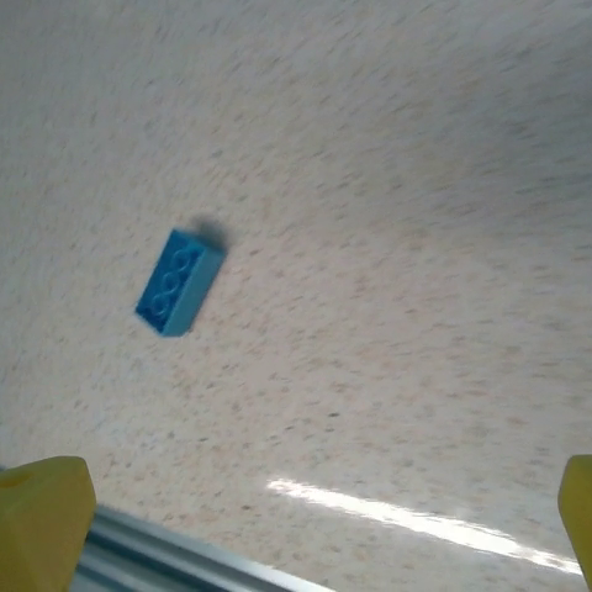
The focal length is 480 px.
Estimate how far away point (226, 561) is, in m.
0.303
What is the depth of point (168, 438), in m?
0.328
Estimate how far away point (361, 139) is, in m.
0.272
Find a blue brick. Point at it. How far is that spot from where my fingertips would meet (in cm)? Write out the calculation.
Where the fingertips would meet: pixel (324, 480), depth ~ 9.3 cm
Blue brick: pixel (188, 265), depth ~ 29.9 cm
Ahead = object depth - fingertip depth = 29.9 - 9.3 = 20.6 cm
Right of the fingertips ~ -8.2 cm
Down from the fingertips ~ -5.6 cm
Distance = sqrt(ahead**2 + right**2 + down**2) = sqrt(20.6**2 + (-8.2)**2 + (-5.6)**2) = 22.9 cm
